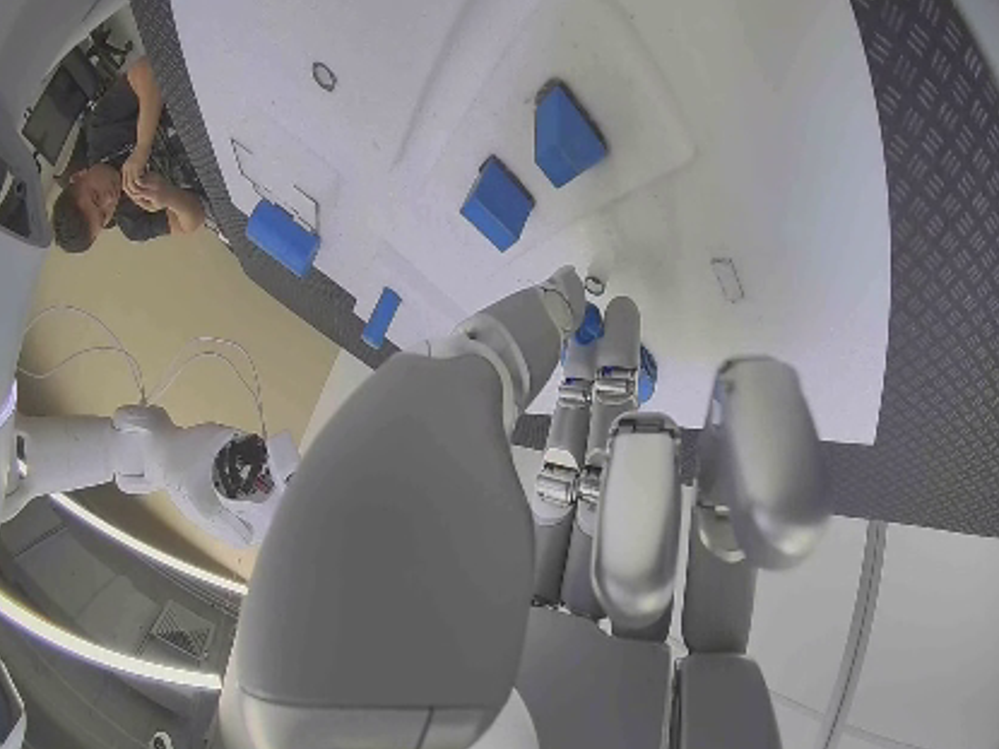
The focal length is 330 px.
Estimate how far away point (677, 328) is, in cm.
14.2
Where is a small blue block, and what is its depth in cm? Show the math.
Position in the image: (499, 208)
Opposite edges: (475, 182), (521, 228)
Size in pixels = sqrt((521 - 475)^2 + (228 - 182)^2) = 65 px
True size ≈ 2.1 cm
Depth = focal length * true size / size in pixels = 330 * 2.1 / 65 = 10.7 cm
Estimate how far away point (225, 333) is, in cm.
127.2
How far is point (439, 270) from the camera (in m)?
0.200
